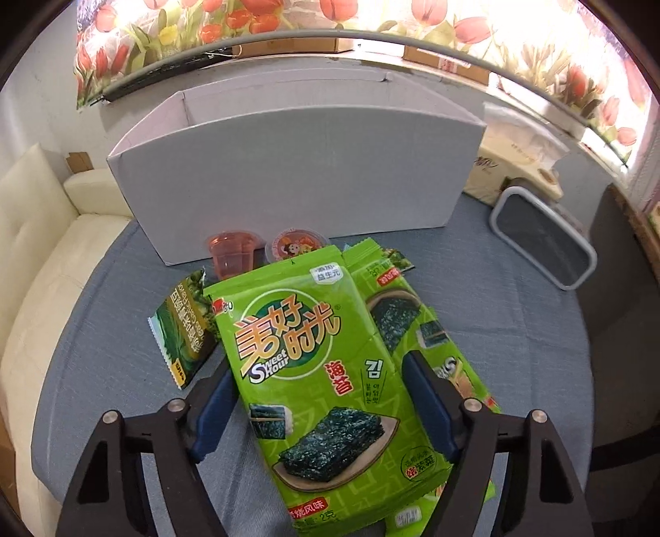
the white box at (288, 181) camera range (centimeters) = 16.6
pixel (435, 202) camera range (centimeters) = 21.0
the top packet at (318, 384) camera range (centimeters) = 8.8
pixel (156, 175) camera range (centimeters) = 13.2
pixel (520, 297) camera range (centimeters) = 19.6
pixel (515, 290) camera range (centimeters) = 20.0
